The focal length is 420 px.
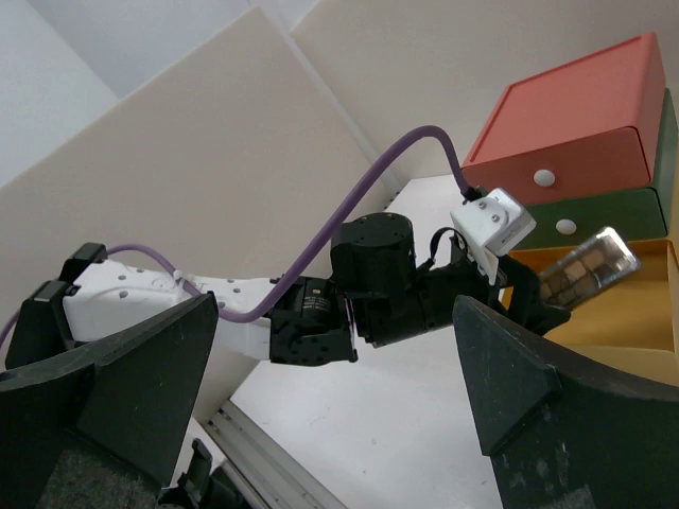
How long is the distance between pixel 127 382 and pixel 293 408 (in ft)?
2.178

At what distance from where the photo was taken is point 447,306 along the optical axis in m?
0.361

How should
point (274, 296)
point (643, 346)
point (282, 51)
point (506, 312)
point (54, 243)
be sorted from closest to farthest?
1. point (274, 296)
2. point (506, 312)
3. point (643, 346)
4. point (54, 243)
5. point (282, 51)

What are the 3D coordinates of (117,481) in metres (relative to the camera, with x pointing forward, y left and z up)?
(0.088, 0.050, -0.049)

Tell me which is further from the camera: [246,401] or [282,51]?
[282,51]

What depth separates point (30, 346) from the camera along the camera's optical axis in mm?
351

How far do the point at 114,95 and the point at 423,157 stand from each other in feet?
5.463

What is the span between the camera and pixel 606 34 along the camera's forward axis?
590 millimetres

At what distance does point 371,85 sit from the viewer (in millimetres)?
942

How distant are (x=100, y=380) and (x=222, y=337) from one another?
300mm

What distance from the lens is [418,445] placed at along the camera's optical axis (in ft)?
1.695

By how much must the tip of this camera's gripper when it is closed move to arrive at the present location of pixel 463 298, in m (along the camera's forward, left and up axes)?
(-0.007, -0.045, 0.003)

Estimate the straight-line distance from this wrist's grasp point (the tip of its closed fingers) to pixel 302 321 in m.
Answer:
0.210

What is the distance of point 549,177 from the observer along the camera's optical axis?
453 mm

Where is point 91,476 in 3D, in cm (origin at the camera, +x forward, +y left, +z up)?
(8.0, 5.0, -4.4)

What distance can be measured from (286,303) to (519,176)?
30.2 centimetres

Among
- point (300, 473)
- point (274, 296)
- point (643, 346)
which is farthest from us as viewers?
point (300, 473)

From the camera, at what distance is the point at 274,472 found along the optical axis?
634mm

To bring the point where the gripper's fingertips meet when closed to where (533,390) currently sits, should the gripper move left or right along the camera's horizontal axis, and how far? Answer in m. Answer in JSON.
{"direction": "right", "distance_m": 0.044}

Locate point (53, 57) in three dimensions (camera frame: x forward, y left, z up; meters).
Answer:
(1.804, 1.294, 0.849)

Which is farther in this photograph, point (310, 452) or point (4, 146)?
point (4, 146)

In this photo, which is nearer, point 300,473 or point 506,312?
point 506,312

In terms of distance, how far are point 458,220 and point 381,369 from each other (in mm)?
376

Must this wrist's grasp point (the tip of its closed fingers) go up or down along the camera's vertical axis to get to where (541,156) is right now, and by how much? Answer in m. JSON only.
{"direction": "up", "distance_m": 0.121}

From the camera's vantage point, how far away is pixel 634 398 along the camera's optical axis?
0.197 ft

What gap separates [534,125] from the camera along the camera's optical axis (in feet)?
1.581

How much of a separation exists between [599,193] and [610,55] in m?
0.192
